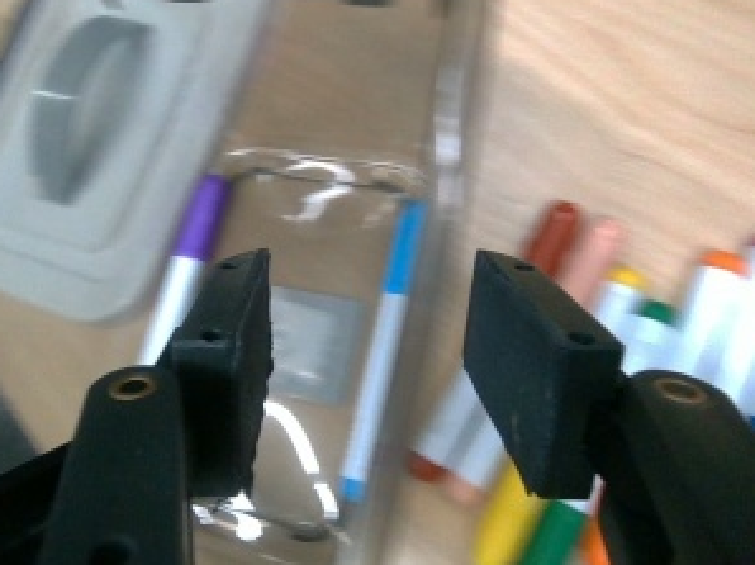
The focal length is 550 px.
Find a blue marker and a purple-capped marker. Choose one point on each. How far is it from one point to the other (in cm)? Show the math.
Blue marker: pixel (411, 221), depth: about 25.6 cm
Purple-capped marker: pixel (196, 244), depth: about 27.9 cm
Difference in the image plane: about 10.5 cm
Depth difference = 27.9 - 25.6 = 2.3 cm
Distance = sqrt(difference in the image plane^2 + depth difference^2) = sqrt(10.5^2 + 2.3^2) = 10.7 cm
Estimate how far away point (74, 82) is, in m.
0.29
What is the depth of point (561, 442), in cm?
7.5
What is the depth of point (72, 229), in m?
0.31
